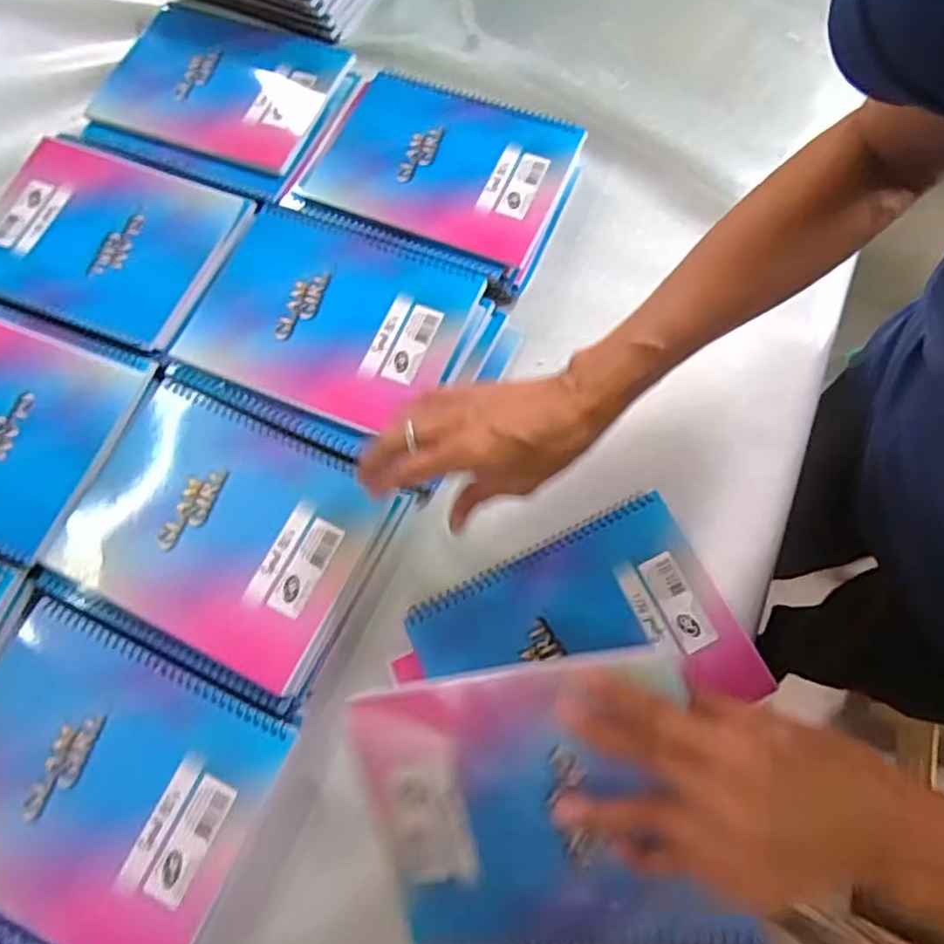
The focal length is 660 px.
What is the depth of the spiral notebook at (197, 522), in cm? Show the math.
Edges: (101, 466), (350, 601)
True size: about 19.3 cm
Apparent size = sqrt((350 - 101)^2 + (601 - 466)^2) = 283 px
Depth = focal length * true size / apparent size = 660 * 19.3 / 283 = 45.0 cm
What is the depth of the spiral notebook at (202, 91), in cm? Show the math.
Edges: (116, 64), (318, 132)
True size: about 19.0 cm
Apparent size = sqrt((318 - 116)^2 + (132 - 64)^2) = 213 px
Depth = focal length * true size / apparent size = 660 * 19.0 / 213 = 58.9 cm
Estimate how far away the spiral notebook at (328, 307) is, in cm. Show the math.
Edges: (214, 277), (450, 365)
True size: about 19.3 cm
Apparent size = sqrt((450 - 214)^2 + (365 - 277)^2) = 252 px
Depth = focal length * true size / apparent size = 660 * 19.3 / 252 = 50.5 cm
